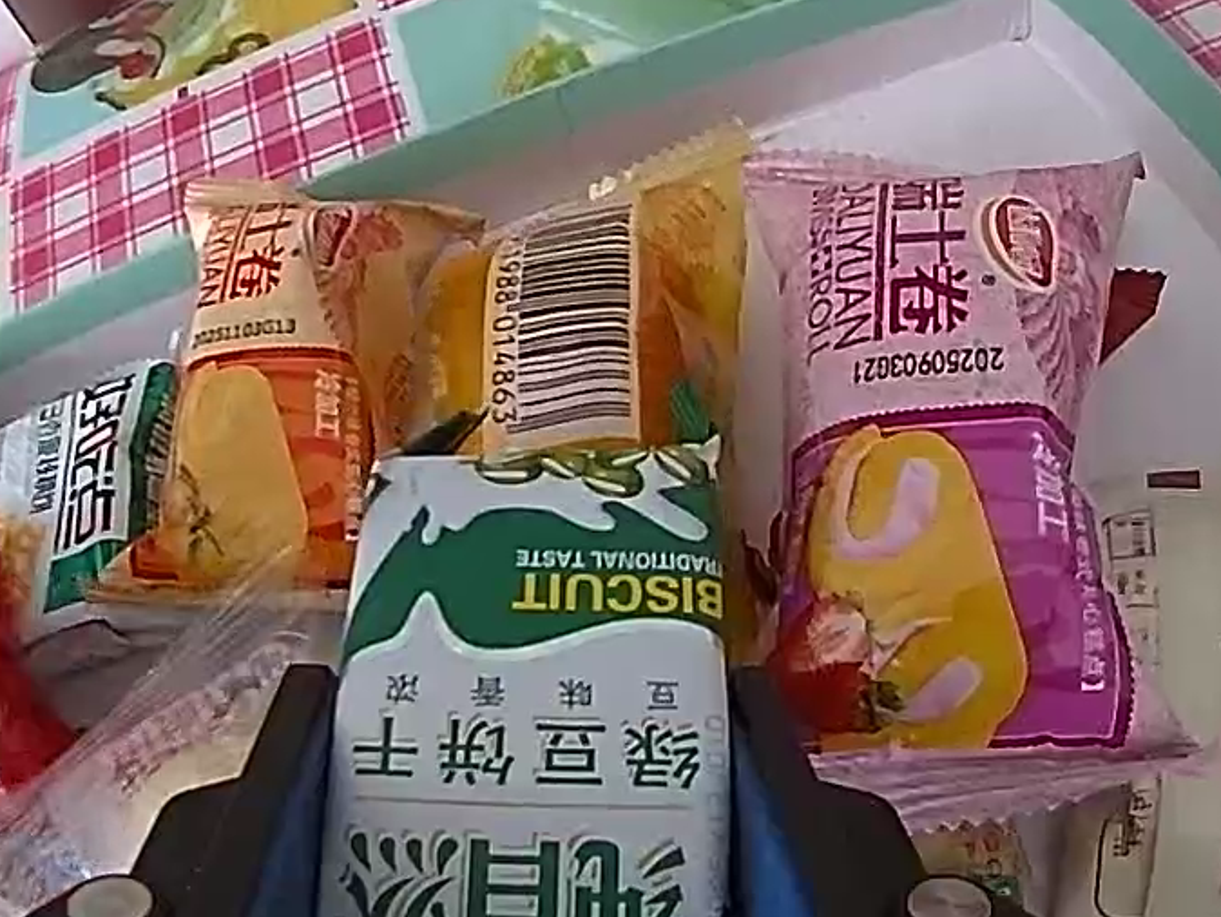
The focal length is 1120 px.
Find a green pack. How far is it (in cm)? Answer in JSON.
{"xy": [529, 714], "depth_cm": 10.4}
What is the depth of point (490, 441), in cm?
16.0
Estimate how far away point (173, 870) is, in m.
0.08
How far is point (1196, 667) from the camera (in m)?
0.14
